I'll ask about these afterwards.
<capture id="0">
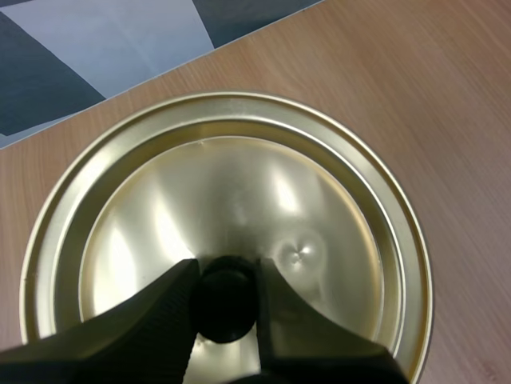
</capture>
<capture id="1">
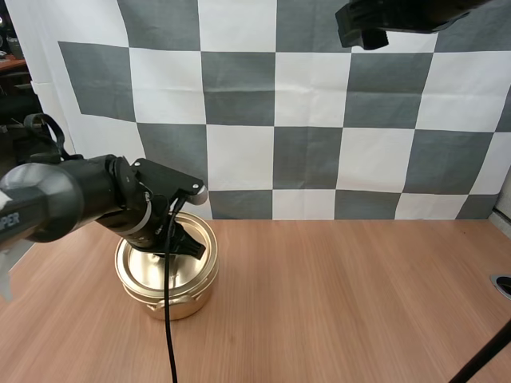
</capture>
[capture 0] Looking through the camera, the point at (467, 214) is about 22.2 cm away.
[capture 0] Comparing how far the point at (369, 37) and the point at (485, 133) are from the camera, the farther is the point at (369, 37).
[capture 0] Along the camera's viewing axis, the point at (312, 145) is 15.7 cm out.
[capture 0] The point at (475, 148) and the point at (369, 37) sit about 13.5 cm from each other.
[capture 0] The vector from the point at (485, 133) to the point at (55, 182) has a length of 37.9 cm.
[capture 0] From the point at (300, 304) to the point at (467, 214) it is 19.9 cm.
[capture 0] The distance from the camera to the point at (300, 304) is 7.9 cm.
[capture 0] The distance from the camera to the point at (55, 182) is 29.7 cm.
